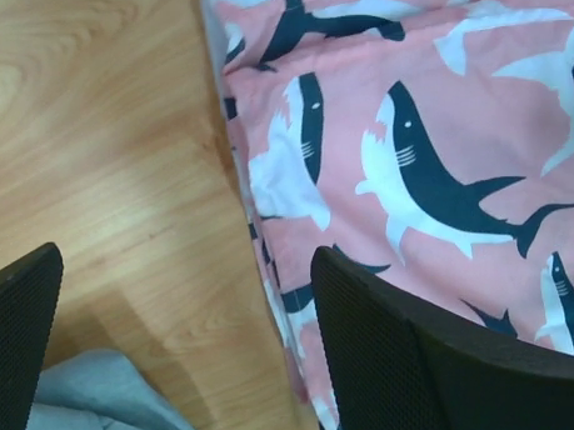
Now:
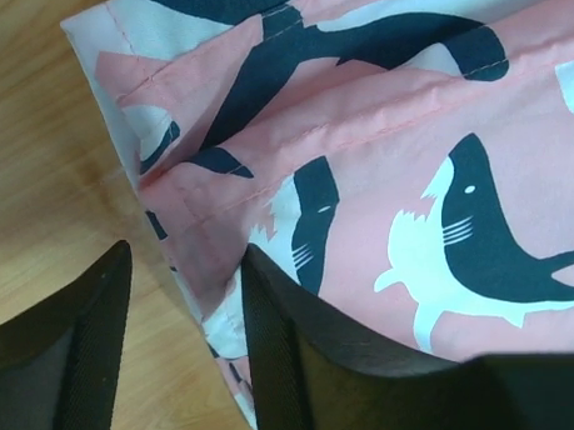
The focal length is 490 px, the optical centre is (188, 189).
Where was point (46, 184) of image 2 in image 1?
[177, 110]
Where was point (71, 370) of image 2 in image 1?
on the gripper
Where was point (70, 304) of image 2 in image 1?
on the gripper
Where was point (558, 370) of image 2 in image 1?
on the gripper
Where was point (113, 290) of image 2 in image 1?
on the gripper
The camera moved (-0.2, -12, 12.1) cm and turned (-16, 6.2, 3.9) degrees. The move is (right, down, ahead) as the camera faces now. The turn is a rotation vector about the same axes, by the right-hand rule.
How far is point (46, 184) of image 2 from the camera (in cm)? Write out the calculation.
Same point in image 1: (177, 110)
Lens distortion: small
Without the rotation = (177, 110) rotated by (16, -6.2, -3.9) degrees = (109, -40)
Disparity in y = -40 - 184 = -224 px
Pixels from centre = -40 - 189 = -229 px
Depth = (focal length * move down - pixels from centre * move ahead) / disparity = (490 * (-12) - (-229) * 12.1) / (-224) = (-5880 - (-2770.9)) / (-224) = -3109.1 / (-224) = 13.9 cm
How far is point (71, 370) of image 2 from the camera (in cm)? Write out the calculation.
Same point in image 1: it moves with the camera, so can't triangulate
Estimated depth ~ 7.3 cm
